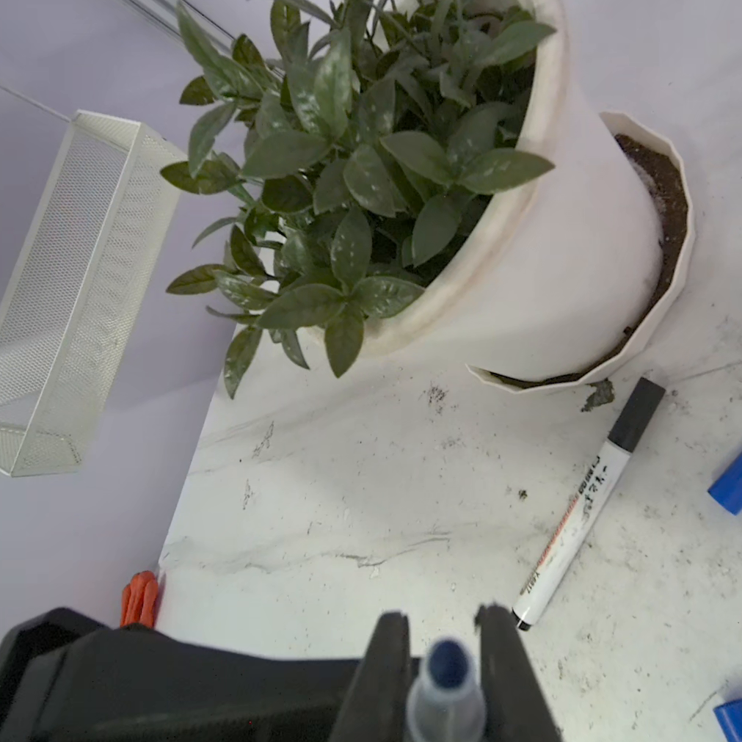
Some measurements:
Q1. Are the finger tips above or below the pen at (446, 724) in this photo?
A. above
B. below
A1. A

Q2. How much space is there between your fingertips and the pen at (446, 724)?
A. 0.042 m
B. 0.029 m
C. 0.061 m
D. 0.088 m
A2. B

